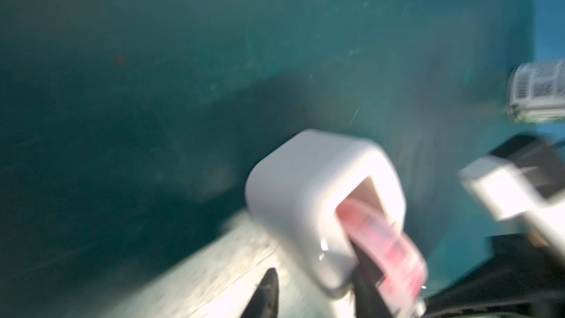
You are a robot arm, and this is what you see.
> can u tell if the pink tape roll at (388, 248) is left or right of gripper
right
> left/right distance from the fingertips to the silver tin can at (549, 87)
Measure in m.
right by 0.276m
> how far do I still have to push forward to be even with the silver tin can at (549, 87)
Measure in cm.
20.0cm
